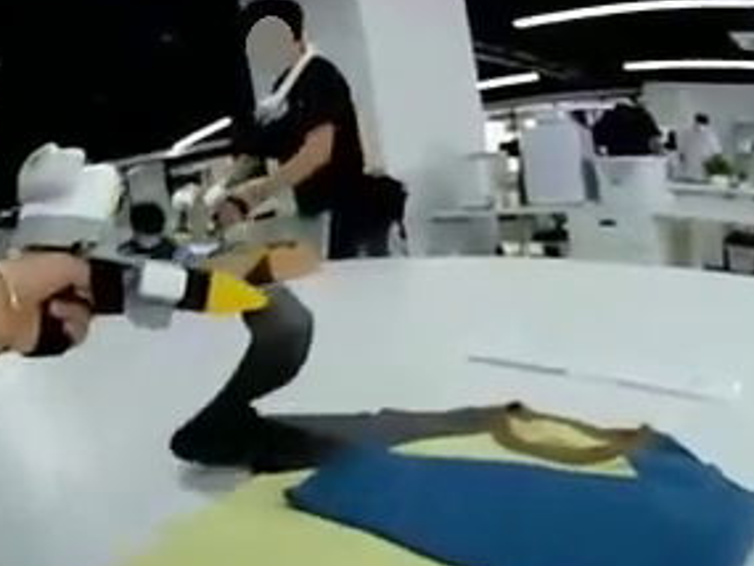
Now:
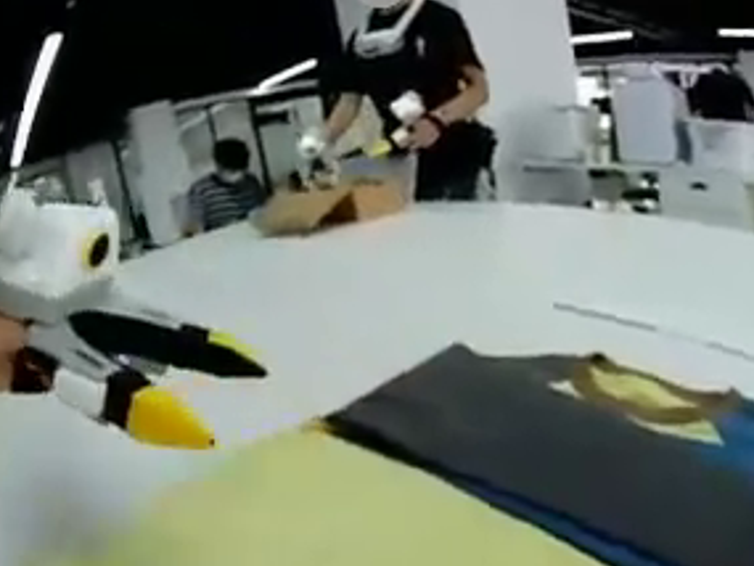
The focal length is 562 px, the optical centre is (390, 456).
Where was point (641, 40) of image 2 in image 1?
[547, 81]
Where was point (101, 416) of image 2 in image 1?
moved
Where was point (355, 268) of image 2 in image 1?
hidden
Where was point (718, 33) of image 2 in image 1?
[623, 67]
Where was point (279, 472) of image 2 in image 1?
[220, 539]
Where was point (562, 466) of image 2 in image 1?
[485, 514]
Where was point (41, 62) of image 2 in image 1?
out of view
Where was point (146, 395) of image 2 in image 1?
moved
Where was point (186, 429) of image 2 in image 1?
moved
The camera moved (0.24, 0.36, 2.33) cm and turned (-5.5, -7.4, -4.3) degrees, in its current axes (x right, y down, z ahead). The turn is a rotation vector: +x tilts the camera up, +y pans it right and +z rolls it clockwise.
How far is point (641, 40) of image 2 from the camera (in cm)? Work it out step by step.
Same point in image 1: (547, 81)
Lens distortion: too large to triangulate
Estimated depth ≈ 426.8 cm
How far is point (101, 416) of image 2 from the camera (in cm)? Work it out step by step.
Same point in image 1: it moved, so can't triangulate
Estimated depth ≈ 27.9 cm
